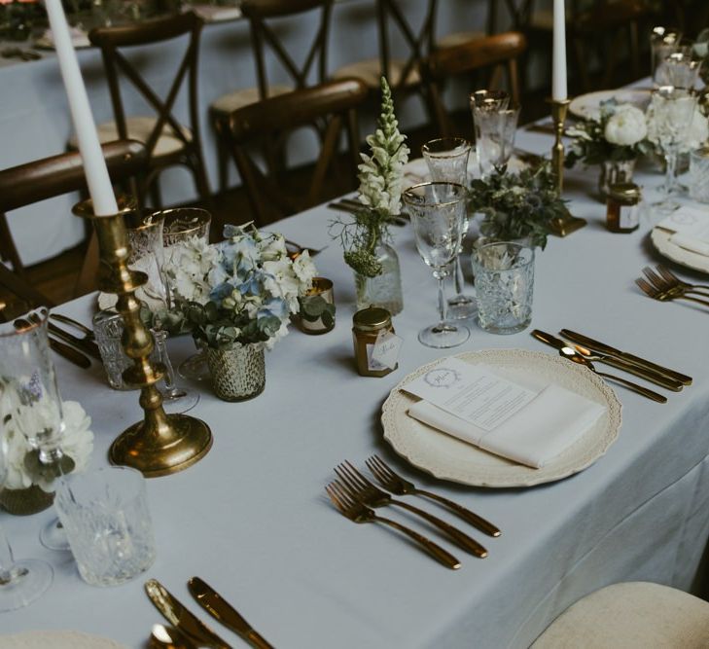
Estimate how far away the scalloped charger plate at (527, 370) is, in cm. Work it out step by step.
Edge pixels: (379, 418), (622, 418)
Physical size ≈ 28.9 cm
Size in the image = 622 - 379 = 243 px
Focal length ≈ 860 px
Distance from the camera = focal length · physical size / size in the image = 860 · 28.9 / 243 = 102.3 cm
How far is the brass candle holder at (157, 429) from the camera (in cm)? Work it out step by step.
Edge pixels: (124, 209), (157, 477)
Physical size ≈ 32.6 cm
Size in the image = √((157 - 124)² + (477 - 209)²) = 270 px
Distance from the camera = focal length · physical size / size in the image = 860 · 32.6 / 270 = 103.8 cm
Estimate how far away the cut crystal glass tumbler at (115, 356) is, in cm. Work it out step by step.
Edge pixels: (104, 312), (124, 391)
Physical size ≈ 11.6 cm
Size in the image = √((124 - 104)² + (391 - 312)²) = 81 px
Distance from the camera = focal length · physical size / size in the image = 860 · 11.6 / 81 = 123.2 cm
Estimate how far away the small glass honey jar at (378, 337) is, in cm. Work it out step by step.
Edge pixels: (372, 306), (378, 377)
Physical size ≈ 9.6 cm
Size in the image = √((378 - 372)² + (377 - 306)²) = 71 px
Distance from the camera = focal length · physical size / size in the image = 860 · 9.6 / 71 = 116.3 cm
